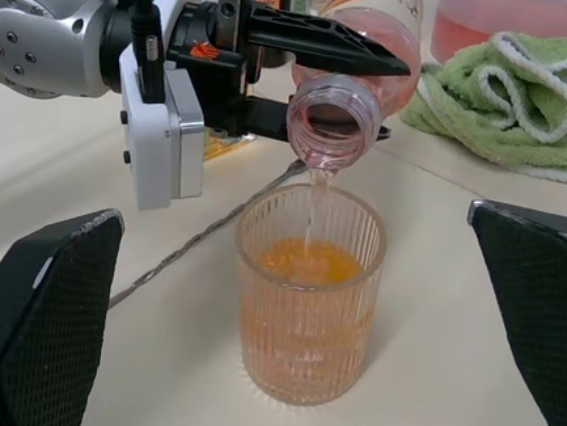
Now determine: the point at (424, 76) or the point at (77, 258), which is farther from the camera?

the point at (424, 76)

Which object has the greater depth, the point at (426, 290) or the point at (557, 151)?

the point at (557, 151)

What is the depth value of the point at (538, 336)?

~3.3 in

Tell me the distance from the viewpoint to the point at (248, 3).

~8.6 in

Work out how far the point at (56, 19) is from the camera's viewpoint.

~8.5 in

